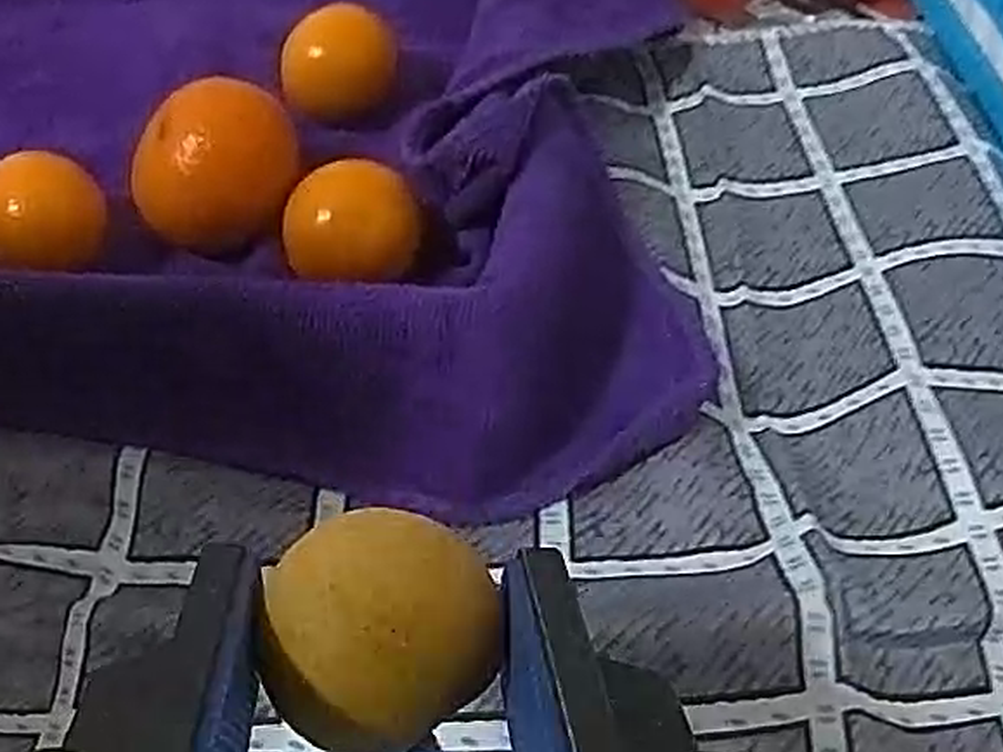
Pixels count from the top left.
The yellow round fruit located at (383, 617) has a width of 3 centimetres.
